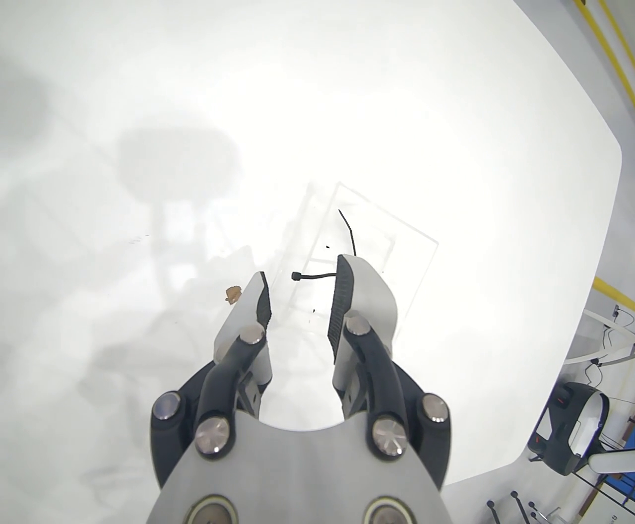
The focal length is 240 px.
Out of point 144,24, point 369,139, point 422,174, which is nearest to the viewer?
point 144,24

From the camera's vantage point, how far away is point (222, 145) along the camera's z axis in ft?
0.515

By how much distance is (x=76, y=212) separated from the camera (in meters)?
0.136

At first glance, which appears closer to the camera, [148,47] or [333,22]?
[148,47]

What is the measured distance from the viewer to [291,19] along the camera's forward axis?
158 mm

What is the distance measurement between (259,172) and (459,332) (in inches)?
10.77

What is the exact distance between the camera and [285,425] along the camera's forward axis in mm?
209

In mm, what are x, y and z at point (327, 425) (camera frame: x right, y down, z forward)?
(17, 158, 224)

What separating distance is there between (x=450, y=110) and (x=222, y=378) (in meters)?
0.281

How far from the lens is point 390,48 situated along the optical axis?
0.615 feet

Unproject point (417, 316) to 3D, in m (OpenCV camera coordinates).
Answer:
(0.111, 0.060, 0.244)

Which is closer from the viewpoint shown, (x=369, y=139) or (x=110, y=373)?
(x=110, y=373)

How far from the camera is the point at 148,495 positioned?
176mm

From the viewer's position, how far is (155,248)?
0.504ft

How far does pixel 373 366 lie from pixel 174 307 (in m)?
0.144

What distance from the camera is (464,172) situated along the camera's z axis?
0.236 m

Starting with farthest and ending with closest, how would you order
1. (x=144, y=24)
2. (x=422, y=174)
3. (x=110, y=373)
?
(x=422, y=174) → (x=110, y=373) → (x=144, y=24)

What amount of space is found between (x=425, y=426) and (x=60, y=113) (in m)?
0.222

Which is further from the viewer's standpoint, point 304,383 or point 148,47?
point 304,383

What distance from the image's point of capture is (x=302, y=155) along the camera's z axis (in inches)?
6.95

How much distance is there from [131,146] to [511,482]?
3.111 m

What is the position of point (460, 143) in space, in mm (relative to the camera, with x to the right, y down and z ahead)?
(150, -114, 229)

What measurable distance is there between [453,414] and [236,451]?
0.347m
